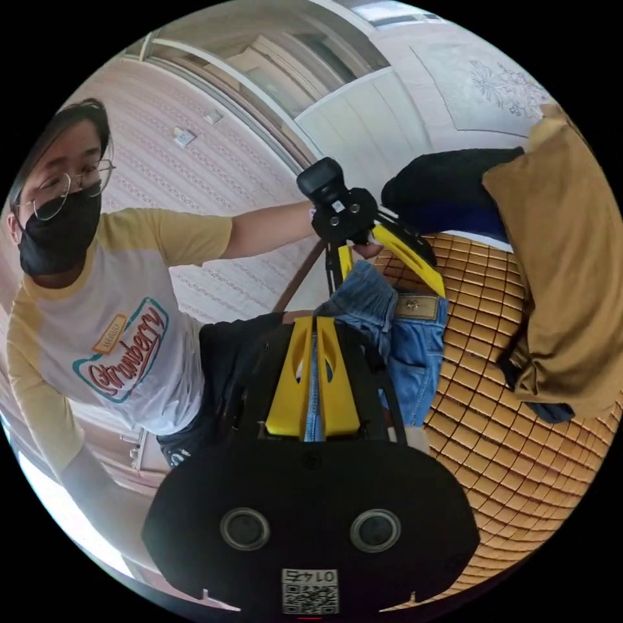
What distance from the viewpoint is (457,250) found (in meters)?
0.285

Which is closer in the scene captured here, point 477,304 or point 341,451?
point 341,451

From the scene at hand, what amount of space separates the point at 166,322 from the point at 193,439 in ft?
1.147

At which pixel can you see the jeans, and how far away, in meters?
[415,363], 0.264 meters

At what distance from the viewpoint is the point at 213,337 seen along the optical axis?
43.6 cm

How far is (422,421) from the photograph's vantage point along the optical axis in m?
0.215

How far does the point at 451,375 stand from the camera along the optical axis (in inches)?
8.63

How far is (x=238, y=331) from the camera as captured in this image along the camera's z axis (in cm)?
43.1

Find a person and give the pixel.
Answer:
(111,311)

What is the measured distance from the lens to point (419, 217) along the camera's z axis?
1.022 ft

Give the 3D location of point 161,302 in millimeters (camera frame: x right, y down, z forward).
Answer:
(-304, -32, 288)

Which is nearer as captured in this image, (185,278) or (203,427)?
(203,427)

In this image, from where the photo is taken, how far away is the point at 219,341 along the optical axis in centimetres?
42.7

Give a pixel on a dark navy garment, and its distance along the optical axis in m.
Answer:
(448, 188), 0.241 m

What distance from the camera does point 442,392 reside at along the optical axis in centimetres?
21.7

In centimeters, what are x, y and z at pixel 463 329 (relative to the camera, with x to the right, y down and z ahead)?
(24.0, 1.9, 23.3)

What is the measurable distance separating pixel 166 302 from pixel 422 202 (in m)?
0.575

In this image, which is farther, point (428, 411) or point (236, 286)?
point (236, 286)

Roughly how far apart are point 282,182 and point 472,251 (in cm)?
157.6

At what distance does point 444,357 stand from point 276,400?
0.280m
